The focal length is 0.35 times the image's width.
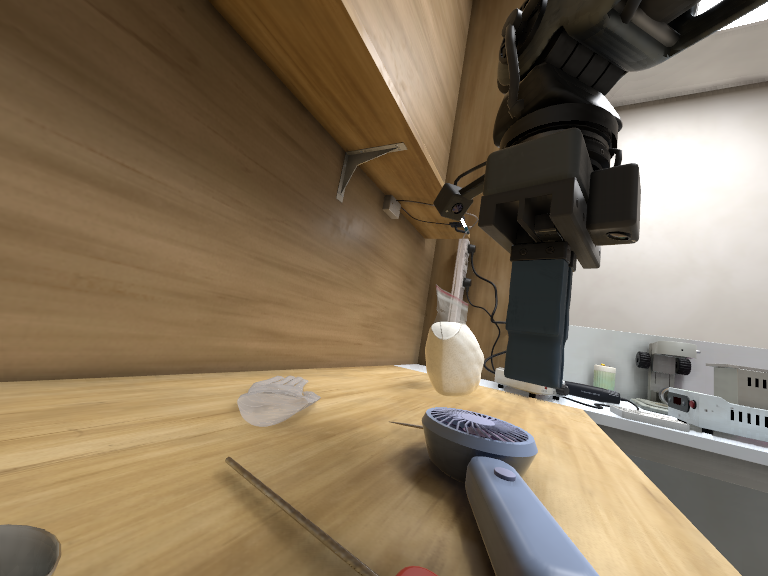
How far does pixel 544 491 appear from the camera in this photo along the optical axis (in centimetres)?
22.4

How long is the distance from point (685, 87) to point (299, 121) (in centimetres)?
242.1

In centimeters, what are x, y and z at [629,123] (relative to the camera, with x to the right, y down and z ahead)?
(156.1, -104.6, 185.0)

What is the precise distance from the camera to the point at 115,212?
0.31 m

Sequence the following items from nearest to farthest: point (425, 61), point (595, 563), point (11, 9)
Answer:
point (595, 563) → point (11, 9) → point (425, 61)

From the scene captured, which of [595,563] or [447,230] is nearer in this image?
[595,563]

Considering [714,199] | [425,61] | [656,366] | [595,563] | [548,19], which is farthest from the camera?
[714,199]

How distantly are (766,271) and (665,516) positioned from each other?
6.883ft

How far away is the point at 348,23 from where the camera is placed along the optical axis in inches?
14.45

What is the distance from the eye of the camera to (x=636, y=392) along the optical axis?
1.13 meters

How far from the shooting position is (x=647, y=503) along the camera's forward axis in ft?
0.77

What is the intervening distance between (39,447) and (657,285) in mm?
2252

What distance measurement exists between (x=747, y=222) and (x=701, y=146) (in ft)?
1.63

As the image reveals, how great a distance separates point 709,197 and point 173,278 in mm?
2443

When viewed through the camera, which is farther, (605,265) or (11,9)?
(605,265)

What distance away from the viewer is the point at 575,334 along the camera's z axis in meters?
1.26

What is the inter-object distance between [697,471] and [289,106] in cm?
111.3

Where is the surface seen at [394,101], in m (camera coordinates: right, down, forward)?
(0.017, -0.306, 0.477)

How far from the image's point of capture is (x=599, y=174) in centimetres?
16.3

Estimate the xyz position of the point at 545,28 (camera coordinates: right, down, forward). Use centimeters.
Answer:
(10.1, -16.2, 18.2)

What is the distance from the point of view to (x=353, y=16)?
36.4 centimetres

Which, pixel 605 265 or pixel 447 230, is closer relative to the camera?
pixel 447 230

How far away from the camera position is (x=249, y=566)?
0.372 ft
